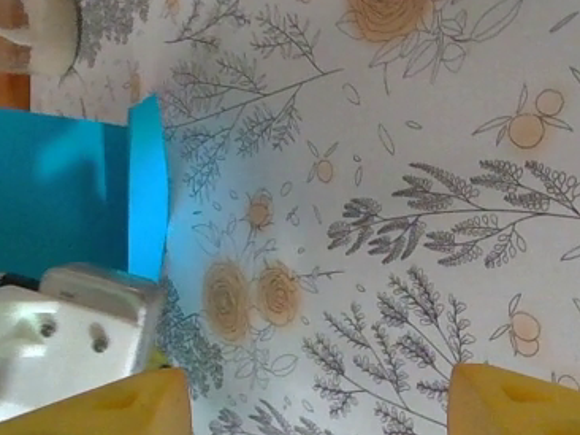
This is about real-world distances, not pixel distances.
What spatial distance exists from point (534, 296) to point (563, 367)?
0.022 m

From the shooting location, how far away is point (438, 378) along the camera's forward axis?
0.220 m

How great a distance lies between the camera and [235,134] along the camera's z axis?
29.7 centimetres

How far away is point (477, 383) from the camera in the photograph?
83 millimetres

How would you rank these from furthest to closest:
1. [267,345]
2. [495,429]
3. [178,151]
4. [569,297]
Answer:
[178,151] → [267,345] → [569,297] → [495,429]

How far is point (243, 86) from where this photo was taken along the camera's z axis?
0.951 feet

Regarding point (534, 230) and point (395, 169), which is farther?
point (395, 169)

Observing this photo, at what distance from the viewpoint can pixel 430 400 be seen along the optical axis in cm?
22.3

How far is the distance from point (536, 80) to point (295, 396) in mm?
171

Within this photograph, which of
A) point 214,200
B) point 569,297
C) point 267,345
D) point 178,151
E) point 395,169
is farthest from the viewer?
point 178,151

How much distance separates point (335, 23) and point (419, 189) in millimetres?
76

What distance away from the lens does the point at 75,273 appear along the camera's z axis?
230 millimetres

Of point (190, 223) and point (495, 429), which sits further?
point (190, 223)

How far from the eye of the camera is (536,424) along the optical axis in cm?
7.2

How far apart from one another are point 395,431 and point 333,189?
0.094 meters

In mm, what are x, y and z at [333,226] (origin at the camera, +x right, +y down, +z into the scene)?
(18, 3, 252)

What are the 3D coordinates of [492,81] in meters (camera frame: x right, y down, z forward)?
(0.064, -0.043, 0.191)

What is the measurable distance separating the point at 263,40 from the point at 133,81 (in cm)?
12.6

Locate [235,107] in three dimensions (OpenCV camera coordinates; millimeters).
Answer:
(-26, -53, 296)

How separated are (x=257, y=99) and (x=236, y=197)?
0.049m

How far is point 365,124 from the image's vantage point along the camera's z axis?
234 mm

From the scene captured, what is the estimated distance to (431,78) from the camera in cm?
20.9

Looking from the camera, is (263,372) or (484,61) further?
(263,372)
